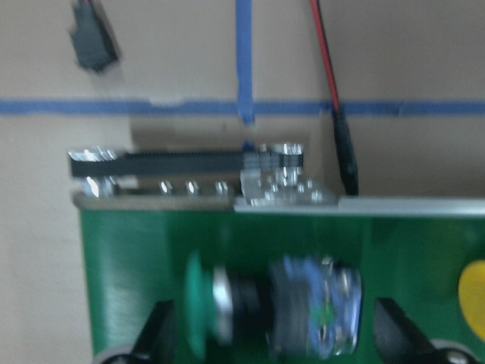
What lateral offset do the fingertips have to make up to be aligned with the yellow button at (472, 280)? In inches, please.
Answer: Right: 4.1 inches
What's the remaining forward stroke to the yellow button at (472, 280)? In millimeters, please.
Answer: 22 millimeters
